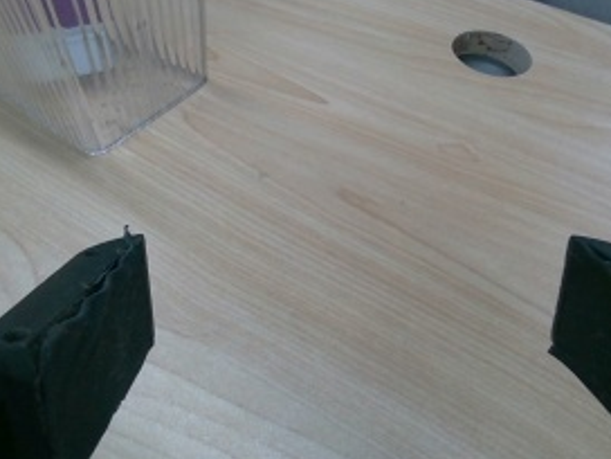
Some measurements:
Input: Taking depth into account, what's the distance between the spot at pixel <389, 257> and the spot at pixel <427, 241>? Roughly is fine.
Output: 2 cm
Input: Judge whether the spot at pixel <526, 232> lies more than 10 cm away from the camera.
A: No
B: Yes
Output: B
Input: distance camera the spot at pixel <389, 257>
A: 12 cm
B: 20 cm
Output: B
